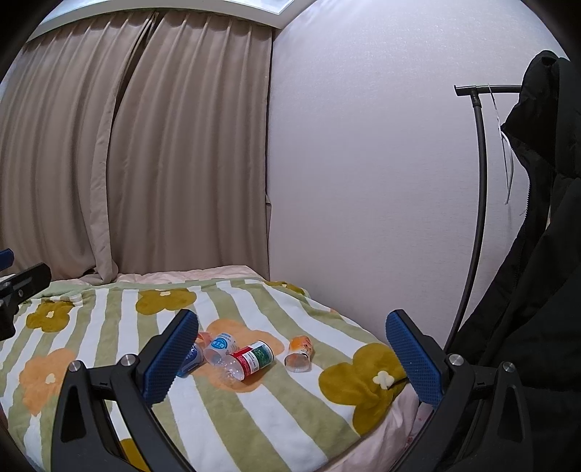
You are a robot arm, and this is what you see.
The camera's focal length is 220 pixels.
distance the spot at (202, 109) to the spot at (222, 249) (inches):
31.8
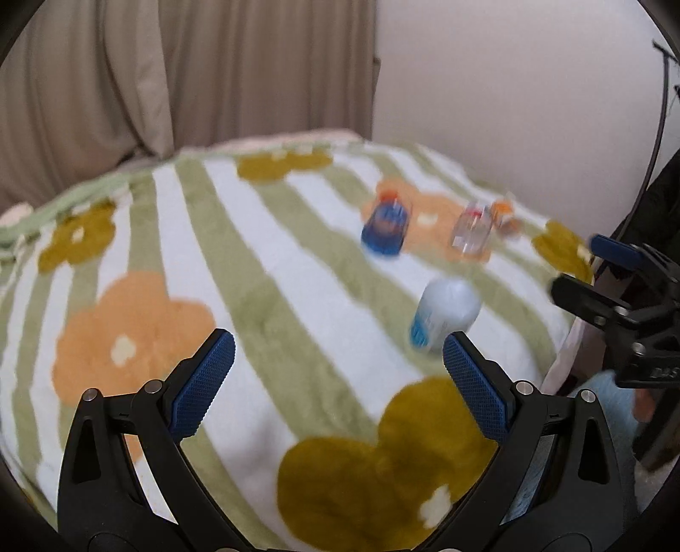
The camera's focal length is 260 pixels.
distance the spot at (232, 69) to the spot at (441, 125) (inches):
30.8
